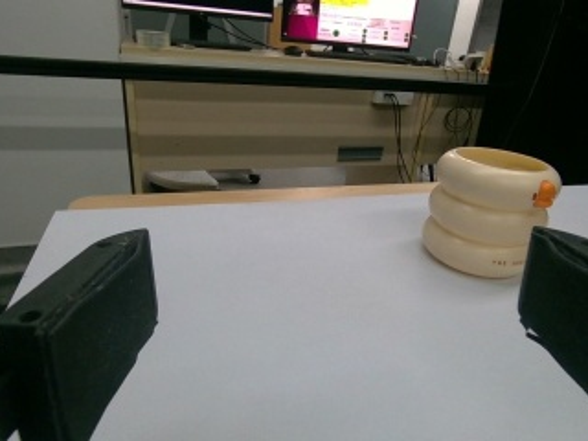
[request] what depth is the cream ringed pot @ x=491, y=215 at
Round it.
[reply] 0.33 metres.
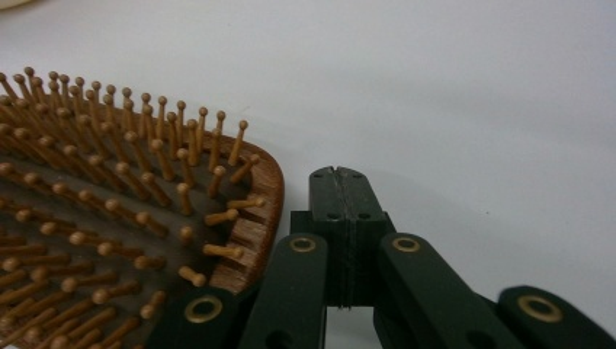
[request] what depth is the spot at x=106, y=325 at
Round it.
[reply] 0.08 metres.
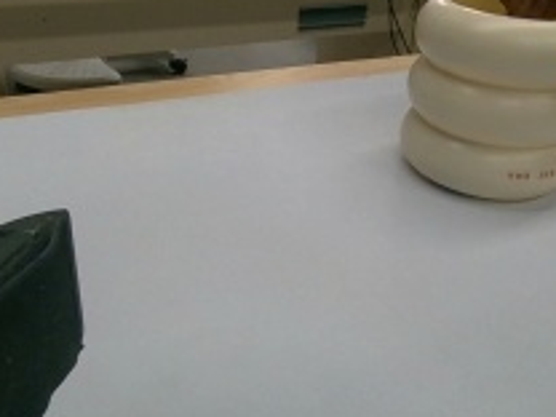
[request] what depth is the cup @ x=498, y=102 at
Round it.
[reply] 0.29 metres.
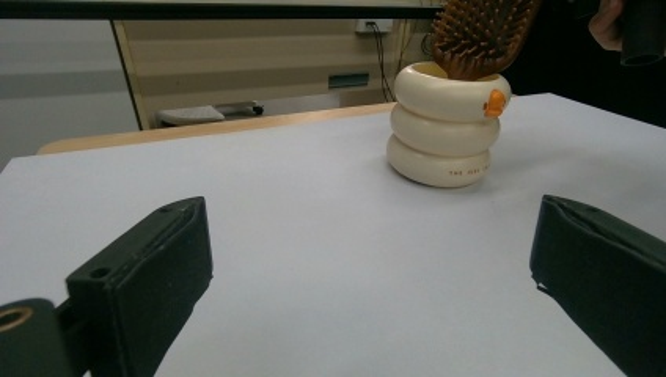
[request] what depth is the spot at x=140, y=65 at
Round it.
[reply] 1.21 metres.
